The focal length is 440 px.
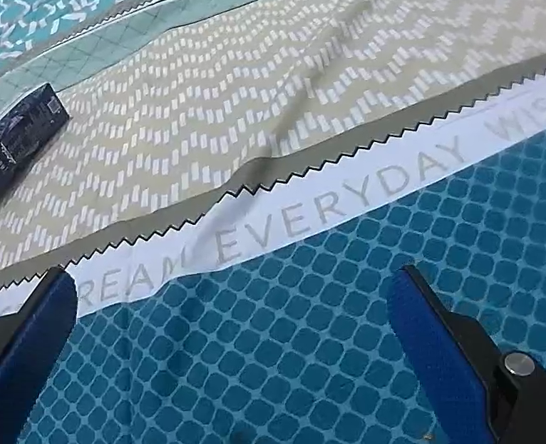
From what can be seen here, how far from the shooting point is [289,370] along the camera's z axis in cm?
17.6

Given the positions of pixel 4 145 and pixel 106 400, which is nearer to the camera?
pixel 106 400

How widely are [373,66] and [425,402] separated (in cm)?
22.2

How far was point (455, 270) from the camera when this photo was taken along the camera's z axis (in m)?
0.18

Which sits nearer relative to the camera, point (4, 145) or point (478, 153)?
point (478, 153)

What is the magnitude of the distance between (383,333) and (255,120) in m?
0.17

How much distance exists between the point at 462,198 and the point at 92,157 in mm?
264

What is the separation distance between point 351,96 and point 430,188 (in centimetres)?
9.4

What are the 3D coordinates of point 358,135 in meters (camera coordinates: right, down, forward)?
(0.050, -0.049, 0.248)

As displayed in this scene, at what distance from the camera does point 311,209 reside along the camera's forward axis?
22.5 cm

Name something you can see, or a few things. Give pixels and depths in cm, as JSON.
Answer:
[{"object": "bed", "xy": [374, 103], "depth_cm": 26.2}, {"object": "dark blue box", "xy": [18, 139], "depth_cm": 33.0}]

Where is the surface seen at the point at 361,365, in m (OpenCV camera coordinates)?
(0.036, 0.058, 0.169)

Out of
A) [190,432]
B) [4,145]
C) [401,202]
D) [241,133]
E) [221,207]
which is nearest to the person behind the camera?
[190,432]

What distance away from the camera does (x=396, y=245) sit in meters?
0.20

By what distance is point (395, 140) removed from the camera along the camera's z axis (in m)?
0.24

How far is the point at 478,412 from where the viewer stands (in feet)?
0.23

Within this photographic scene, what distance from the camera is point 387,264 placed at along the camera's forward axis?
0.635 ft

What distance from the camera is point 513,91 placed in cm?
23.0
